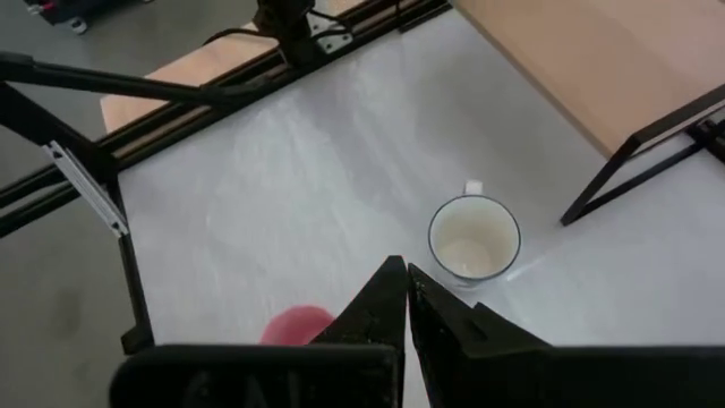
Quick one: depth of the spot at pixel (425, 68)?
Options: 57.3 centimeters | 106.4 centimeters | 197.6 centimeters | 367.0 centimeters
57.3 centimeters
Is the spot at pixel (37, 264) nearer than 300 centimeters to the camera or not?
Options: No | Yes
Yes
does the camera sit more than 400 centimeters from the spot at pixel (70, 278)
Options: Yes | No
No
